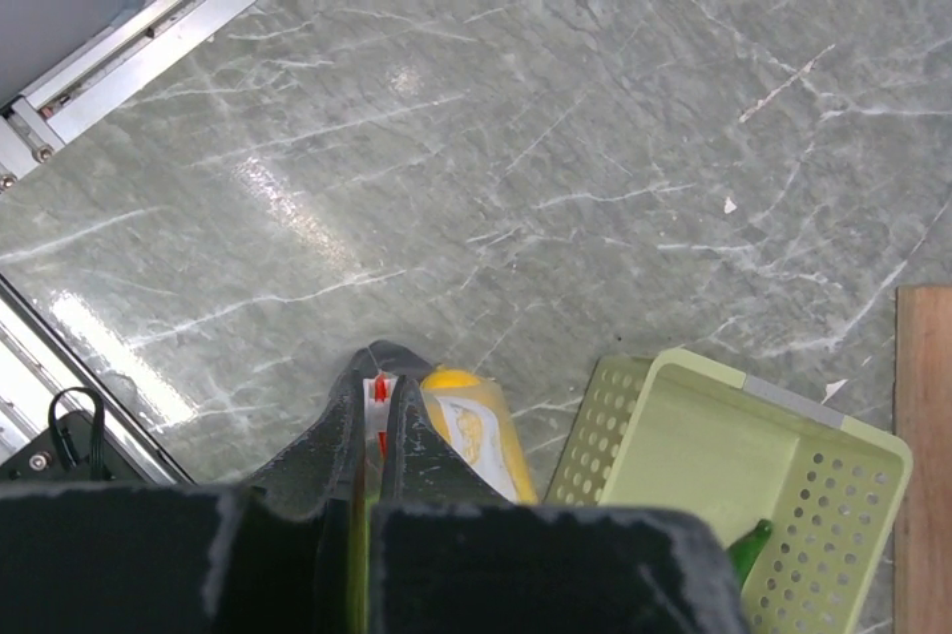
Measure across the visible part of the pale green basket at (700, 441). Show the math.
Real size ≈ 21.6 cm
Opposite edges: (572, 429), (877, 557)
Size in the image = √((877 - 572)² + (557 - 429)²) = 331 px
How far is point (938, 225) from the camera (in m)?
0.476
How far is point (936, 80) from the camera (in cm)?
46.8
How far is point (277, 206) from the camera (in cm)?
38.5
